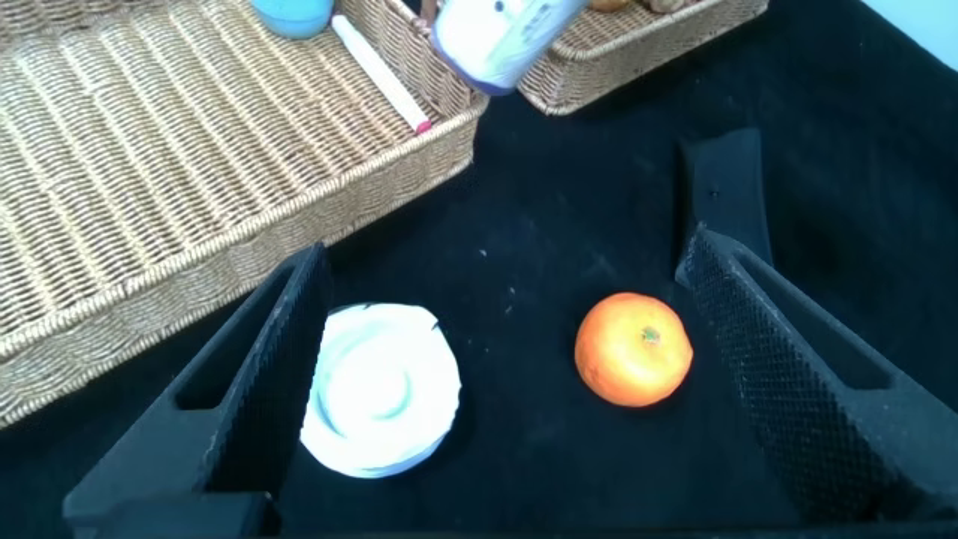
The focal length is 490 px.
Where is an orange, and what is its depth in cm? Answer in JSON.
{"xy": [633, 349], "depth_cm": 30.4}
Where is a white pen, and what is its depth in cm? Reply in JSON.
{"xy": [379, 75], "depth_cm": 41.8}
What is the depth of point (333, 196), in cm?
31.6
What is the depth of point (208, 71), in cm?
40.0
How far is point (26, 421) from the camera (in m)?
0.276
